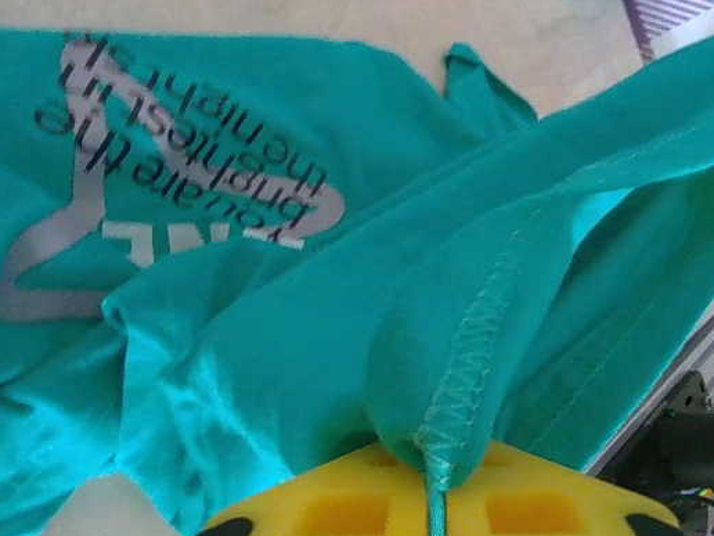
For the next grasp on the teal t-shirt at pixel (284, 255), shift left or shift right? left
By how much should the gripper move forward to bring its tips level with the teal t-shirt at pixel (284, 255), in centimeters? around 14.0 centimeters
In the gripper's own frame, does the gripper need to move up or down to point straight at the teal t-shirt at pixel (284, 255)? down
